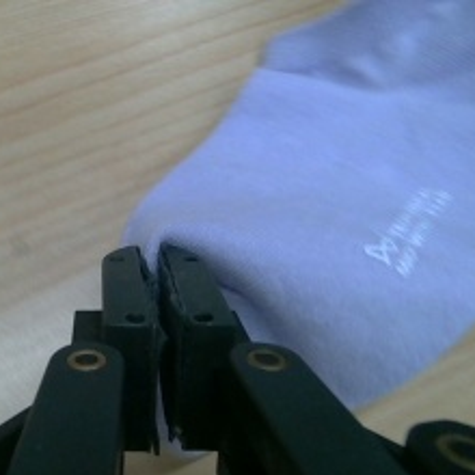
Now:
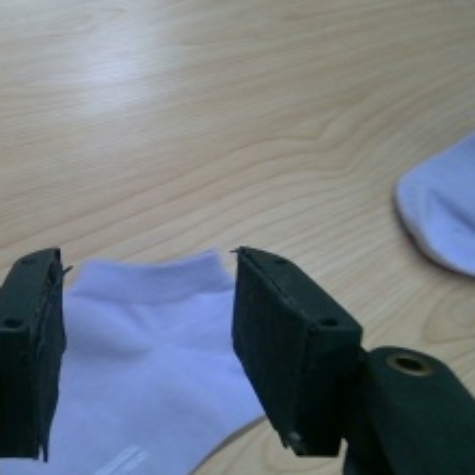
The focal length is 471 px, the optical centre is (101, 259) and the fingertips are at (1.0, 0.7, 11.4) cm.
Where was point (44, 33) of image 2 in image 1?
out of view
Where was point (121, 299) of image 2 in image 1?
[326, 61]
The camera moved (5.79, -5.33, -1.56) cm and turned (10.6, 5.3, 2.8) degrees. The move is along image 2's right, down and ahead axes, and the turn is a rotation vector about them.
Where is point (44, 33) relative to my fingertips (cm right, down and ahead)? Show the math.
Same point in image 1: out of view, so can't triangulate
Estimated depth ≈ 30.6 cm
Right of the camera ≈ -3.8 cm
Down from the camera ≈ -14.8 cm
Offset = (right, down, depth) - fingertips = (-3.8, -14.8, 30.6) - (1.0, 0.7, 11.4) = (-4.8, -15.5, 19.2) cm
Would the fingertips close on that exact spot? no
